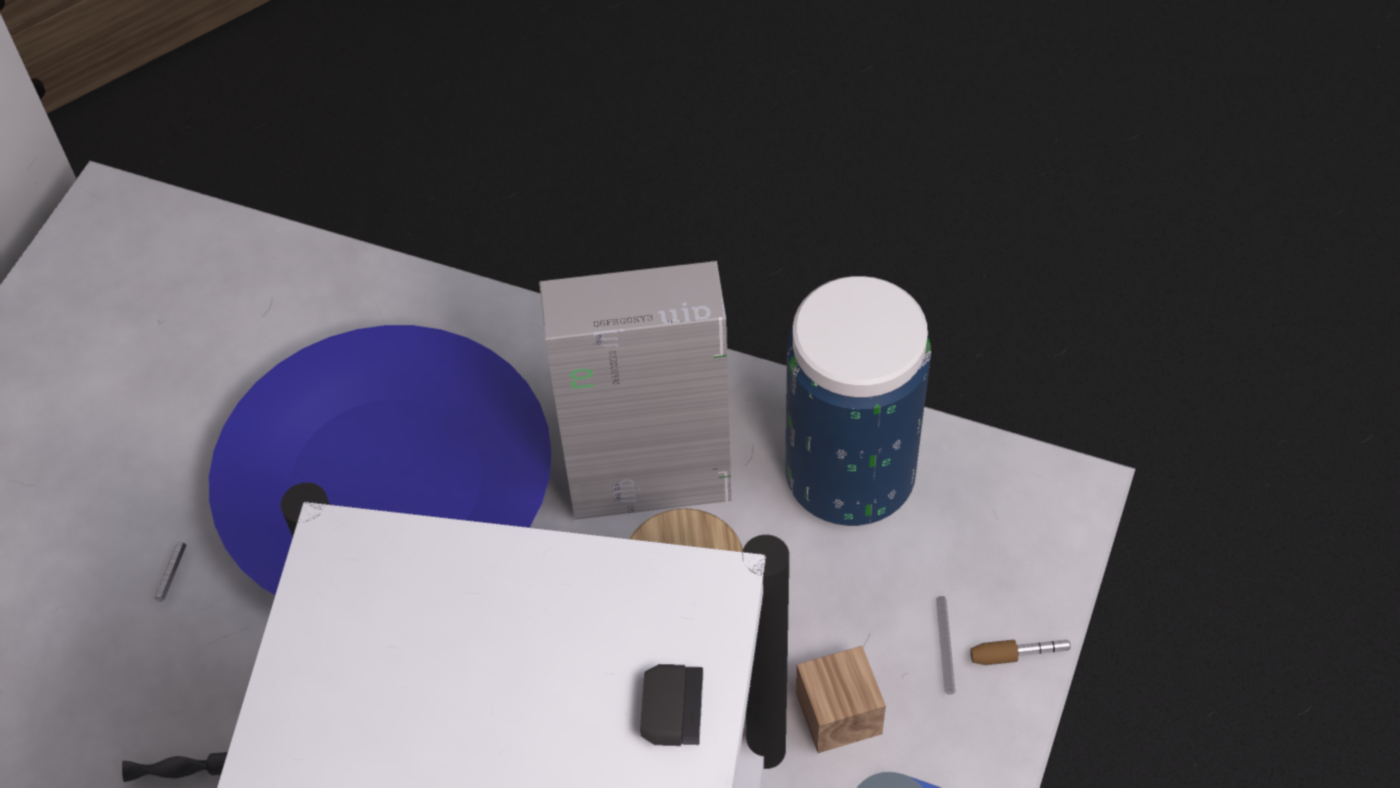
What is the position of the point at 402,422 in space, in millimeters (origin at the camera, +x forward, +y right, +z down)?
(1155, -179, 17)

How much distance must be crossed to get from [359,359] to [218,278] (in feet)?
0.41

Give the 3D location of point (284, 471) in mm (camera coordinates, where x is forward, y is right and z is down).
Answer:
(1136, -246, 46)

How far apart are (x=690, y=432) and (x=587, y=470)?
0.212 ft

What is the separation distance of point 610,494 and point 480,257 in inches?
40.07

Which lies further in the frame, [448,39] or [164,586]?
[448,39]

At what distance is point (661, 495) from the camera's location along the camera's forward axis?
3.630 ft

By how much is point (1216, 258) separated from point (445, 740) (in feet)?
4.70

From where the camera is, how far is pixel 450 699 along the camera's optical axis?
0.82 metres

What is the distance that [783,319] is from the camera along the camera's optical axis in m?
2.02

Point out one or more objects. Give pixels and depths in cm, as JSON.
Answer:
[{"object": "box", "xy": [640, 387], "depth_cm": 101.3}]

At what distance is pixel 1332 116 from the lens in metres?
2.15

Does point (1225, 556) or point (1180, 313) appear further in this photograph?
point (1180, 313)

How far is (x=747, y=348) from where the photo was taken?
200.1 cm

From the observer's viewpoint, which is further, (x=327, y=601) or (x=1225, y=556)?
(x=1225, y=556)

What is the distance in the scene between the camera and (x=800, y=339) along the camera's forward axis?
1.00 meters

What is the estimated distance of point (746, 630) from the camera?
2.739 feet

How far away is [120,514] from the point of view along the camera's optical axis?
1.13 m
